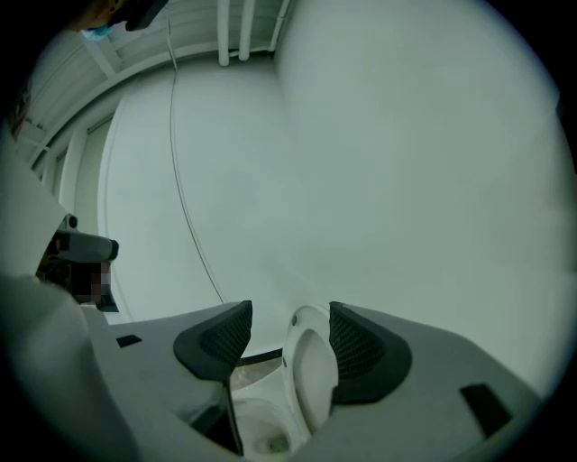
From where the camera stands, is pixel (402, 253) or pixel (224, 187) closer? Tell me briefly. Pixel (402, 253) is closest.
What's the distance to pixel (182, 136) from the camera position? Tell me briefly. Close to 27in.
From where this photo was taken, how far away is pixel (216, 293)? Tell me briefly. 29in or so.
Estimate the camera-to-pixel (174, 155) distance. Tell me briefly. Maybe 27in.
